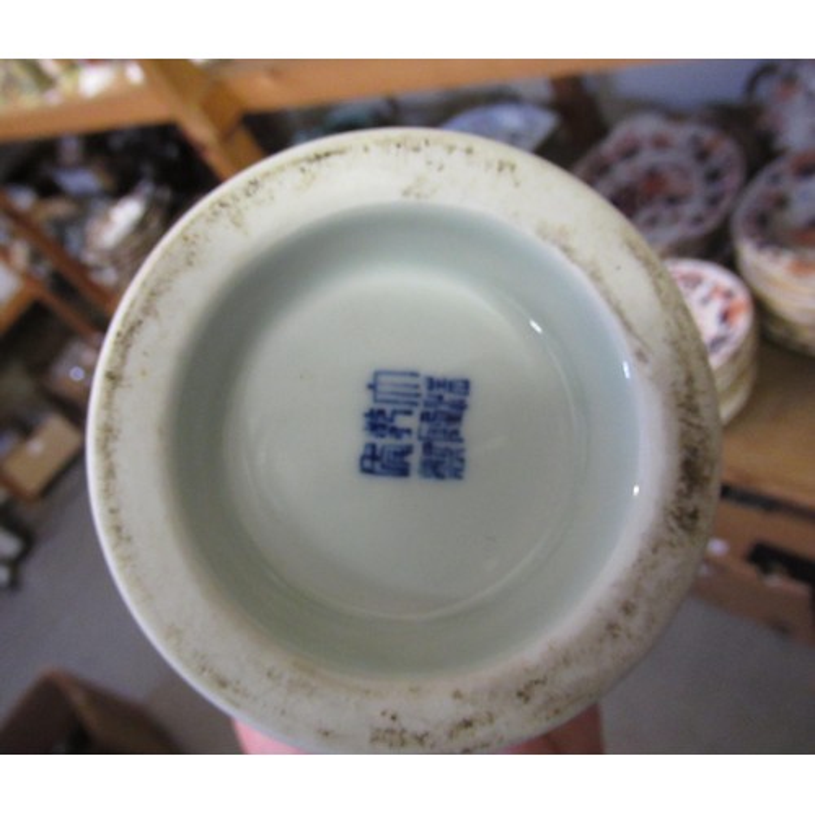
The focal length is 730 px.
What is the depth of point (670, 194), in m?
0.318
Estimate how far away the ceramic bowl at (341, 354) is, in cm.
15.3
